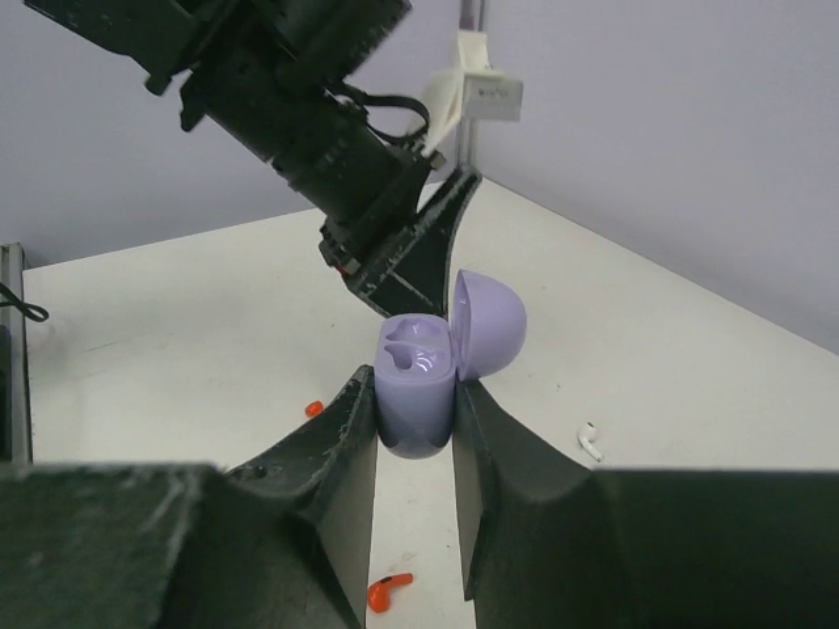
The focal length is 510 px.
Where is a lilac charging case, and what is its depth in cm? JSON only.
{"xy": [421, 354], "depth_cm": 12.7}
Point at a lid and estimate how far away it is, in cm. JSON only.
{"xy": [488, 313], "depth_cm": 12.2}
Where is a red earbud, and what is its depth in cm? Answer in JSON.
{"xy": [380, 590], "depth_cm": 30.6}
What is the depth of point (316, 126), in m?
0.273
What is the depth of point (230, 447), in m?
0.401
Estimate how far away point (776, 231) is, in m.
0.561
